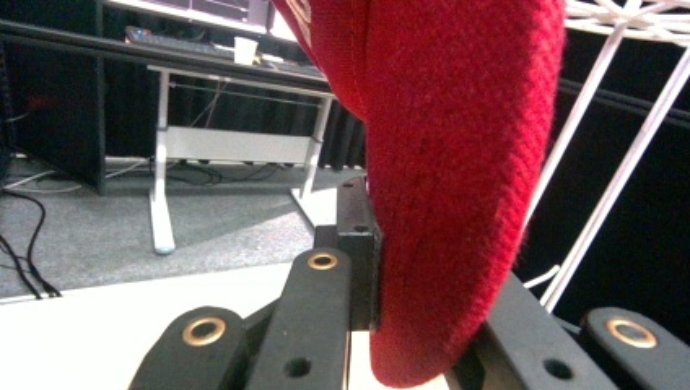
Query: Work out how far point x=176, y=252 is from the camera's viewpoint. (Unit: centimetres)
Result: About 137.5 cm.
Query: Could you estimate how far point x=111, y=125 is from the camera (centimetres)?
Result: It's roughly 173.6 cm from the lens.
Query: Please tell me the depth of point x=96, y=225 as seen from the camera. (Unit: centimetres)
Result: Roughly 138.9 cm.
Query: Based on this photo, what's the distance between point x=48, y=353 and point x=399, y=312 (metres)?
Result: 0.420 m
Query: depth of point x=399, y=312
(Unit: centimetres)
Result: It's 8.1 cm away.
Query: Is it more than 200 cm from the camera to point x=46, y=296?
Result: No
